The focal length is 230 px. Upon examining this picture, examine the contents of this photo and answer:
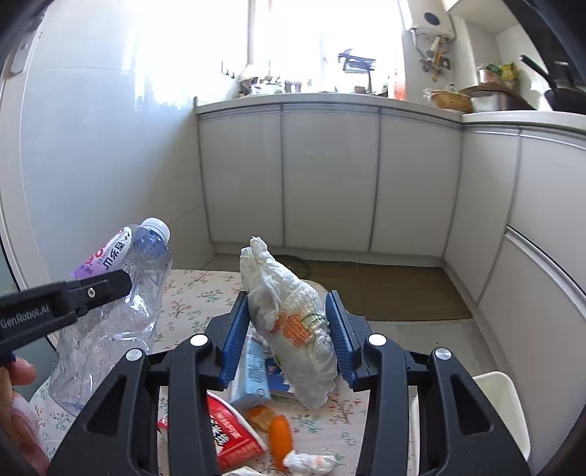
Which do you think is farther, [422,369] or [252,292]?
[252,292]

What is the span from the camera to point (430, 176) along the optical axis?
2.616 feet

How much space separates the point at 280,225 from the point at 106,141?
2.603ft

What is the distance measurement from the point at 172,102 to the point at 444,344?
4.413 feet

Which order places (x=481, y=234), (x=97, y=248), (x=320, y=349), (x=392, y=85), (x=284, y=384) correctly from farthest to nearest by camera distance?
(x=392, y=85) → (x=481, y=234) → (x=97, y=248) → (x=284, y=384) → (x=320, y=349)

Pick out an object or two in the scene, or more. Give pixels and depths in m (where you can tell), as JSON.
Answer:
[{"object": "crumpled white paper wad", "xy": [293, 322], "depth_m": 0.101}, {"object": "light blue carton", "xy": [252, 374], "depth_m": 0.248}, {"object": "white bin", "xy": [509, 406]}, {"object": "red instant-noodle wrapper", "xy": [230, 432], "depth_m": 0.181}, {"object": "small crumpled tissue", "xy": [307, 461]}]

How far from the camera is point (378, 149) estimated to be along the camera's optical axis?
0.806 m

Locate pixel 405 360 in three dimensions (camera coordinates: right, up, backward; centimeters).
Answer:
(4.2, -4.2, -6.4)

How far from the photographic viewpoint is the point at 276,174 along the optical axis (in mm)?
931

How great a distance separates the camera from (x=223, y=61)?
0.959 m

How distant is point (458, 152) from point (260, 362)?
104.7cm

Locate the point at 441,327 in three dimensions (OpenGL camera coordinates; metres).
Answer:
(0.555, -0.310, -0.645)

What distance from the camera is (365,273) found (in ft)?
3.256

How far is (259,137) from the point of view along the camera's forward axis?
2.869 feet

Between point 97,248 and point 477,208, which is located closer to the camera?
point 97,248

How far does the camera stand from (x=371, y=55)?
96.0cm

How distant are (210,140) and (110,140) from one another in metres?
0.514

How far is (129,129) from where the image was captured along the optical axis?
1.721ft
